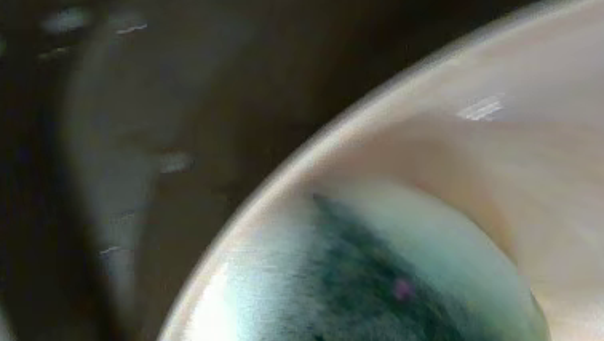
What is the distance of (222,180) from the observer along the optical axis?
87 millimetres

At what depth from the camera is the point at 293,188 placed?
8.5cm

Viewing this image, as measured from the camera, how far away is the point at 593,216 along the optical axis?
8.5 centimetres

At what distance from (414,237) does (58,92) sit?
0.064 m

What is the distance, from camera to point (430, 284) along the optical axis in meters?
0.084

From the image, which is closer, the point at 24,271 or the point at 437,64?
the point at 437,64

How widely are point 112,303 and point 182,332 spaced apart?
19mm

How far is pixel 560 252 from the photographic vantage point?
0.285ft

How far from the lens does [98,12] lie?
8.4 cm

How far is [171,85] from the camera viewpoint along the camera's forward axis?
0.278 ft

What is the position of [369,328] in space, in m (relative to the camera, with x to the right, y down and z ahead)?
(0.011, 0.025, 0.081)

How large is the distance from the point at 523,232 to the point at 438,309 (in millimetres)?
20

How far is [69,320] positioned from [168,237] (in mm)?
33

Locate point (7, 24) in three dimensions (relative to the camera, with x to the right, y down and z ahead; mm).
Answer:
(-48, -24, 87)

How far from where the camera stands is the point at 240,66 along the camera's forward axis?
0.082 metres

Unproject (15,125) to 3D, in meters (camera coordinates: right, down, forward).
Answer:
(-0.050, -0.008, 0.093)

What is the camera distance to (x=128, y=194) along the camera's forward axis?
0.092m

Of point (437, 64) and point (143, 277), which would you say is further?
point (143, 277)

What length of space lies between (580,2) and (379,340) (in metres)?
0.058

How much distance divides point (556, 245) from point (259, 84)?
0.057 meters

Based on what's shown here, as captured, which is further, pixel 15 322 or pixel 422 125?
pixel 15 322
